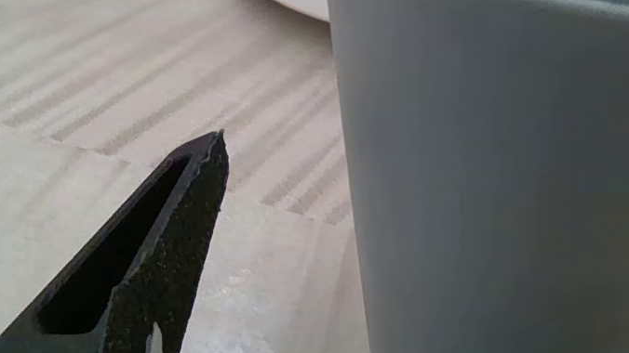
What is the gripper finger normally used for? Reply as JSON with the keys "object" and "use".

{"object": "gripper finger", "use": "grasping and holding things"}

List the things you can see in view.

black gripper finger, smooth grey object, white curved edge, pale striped surface

If I'm looking through this camera, how far away is the point seen at (567,207)? (Unit: centimeters) Use a full sentence.

From where the picture was taken, the point seen at (567,207) is about 7.5cm away.

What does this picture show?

A black gripper finger is beside a large, smooth grey object on a pale surface with stripes, with part of a white curved object at the top.

